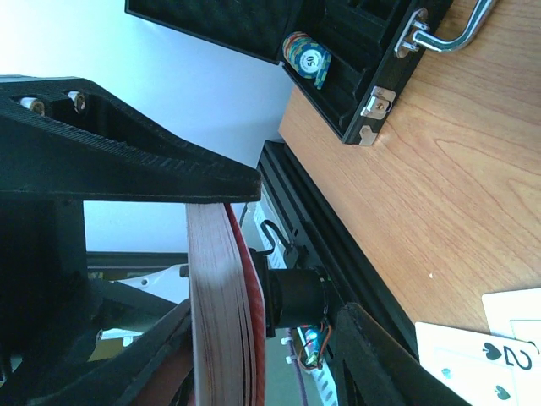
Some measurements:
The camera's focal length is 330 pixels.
- Where along the depth axis is the black case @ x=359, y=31, counting from the camera (centimetres)? Answer in JSON.
- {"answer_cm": 33.5}
- Give the two-axis move, ignoring depth, that centers the gripper on the black case. Answer in centimetres. Answer in JSON. Count left and up as positive.
- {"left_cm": -8.4, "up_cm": 8.3}
